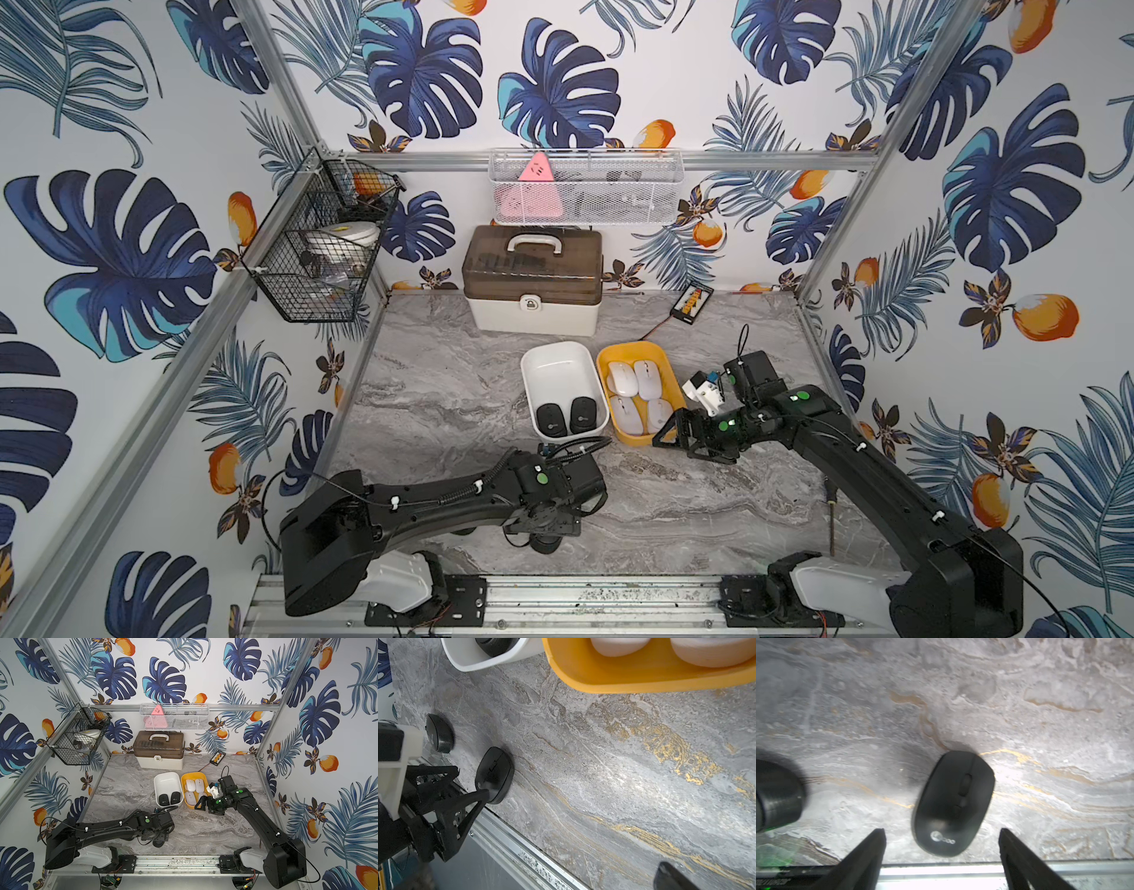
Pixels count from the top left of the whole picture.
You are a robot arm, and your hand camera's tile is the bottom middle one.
- How far sideways must you move the gripper to be aligned with the metal rail at pixel 548,875? (in millimeters)
- left by 1 millimetre
- In the direction the gripper is pointing, how far off is the metal rail at pixel 548,875? (in millimeters)
- 158 millimetres
